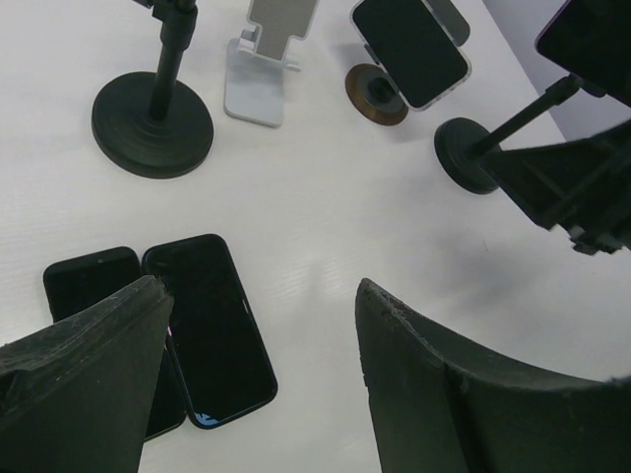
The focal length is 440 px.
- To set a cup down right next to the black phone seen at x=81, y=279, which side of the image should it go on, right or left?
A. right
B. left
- B
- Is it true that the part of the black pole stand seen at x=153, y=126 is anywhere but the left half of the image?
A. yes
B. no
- B
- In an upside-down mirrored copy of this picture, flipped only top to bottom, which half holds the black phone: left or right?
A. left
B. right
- A
